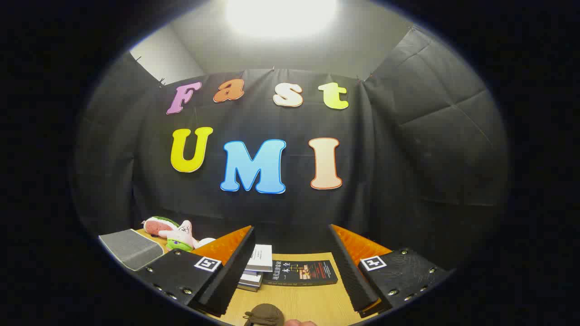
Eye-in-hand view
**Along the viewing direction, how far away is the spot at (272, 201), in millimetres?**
Approximately 742 millimetres

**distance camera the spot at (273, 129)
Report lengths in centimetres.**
Approximately 81.3 centimetres

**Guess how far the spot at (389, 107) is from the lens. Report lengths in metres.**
Approximately 0.677 metres

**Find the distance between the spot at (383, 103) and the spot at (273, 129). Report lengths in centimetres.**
Approximately 71.7 centimetres

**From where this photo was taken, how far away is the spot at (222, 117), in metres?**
Approximately 0.806 metres

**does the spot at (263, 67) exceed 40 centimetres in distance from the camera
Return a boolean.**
True

